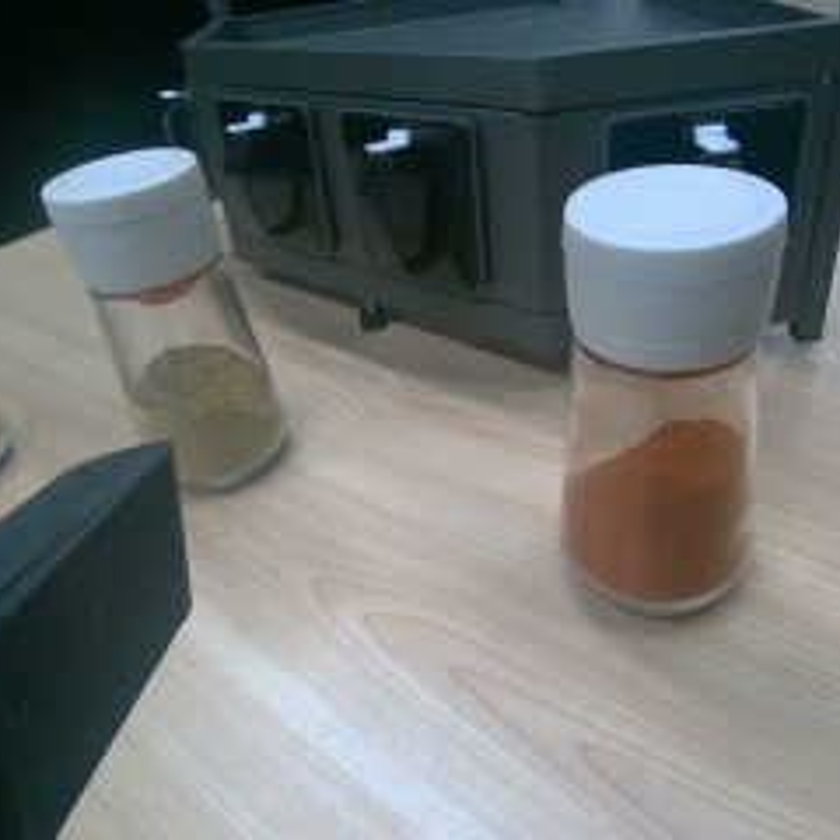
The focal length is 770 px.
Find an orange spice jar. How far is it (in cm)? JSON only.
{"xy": [677, 229], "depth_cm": 19.5}
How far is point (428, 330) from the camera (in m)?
0.448
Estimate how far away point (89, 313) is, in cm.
52.6
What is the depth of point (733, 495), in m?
0.241
